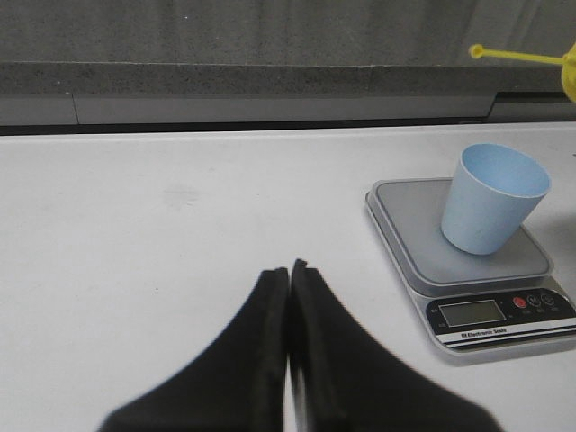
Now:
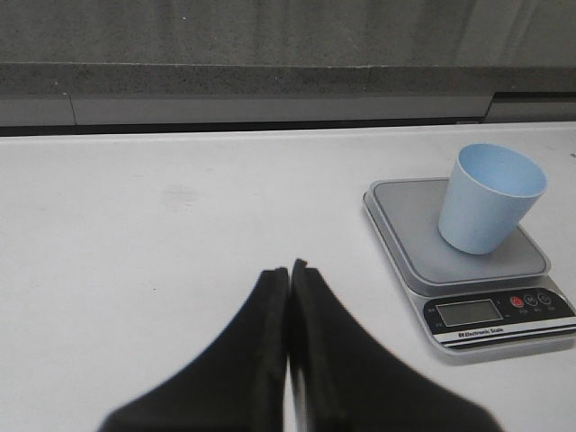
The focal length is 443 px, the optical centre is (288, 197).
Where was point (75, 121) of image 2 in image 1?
[77, 121]
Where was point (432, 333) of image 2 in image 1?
[435, 333]
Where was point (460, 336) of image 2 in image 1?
[463, 336]
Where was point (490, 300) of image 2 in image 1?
[492, 300]
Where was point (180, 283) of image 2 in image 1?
[182, 282]
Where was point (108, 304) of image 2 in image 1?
[111, 304]
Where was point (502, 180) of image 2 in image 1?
[505, 180]
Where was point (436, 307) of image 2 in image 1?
[439, 307]
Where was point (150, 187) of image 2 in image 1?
[153, 187]
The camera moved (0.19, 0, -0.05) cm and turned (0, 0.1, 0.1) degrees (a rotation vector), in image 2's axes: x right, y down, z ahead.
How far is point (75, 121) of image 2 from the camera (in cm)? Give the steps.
Match in image 1: (77, 121)
Lens distortion: small
Without the rotation = (77, 121) rotated by (0, -0.1, -0.1) degrees = (76, 121)
Shift in x = 76 - 75 = 1 px, too small to triangulate
Depth ~ 54.5 cm
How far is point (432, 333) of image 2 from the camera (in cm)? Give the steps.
Match in image 1: (435, 333)
Lens distortion: small
Without the rotation = (435, 333) rotated by (0, -0.1, -0.1) degrees = (434, 333)
Shift in x = 434 - 432 = 2 px, too small to triangulate
Depth ~ 36.5 cm
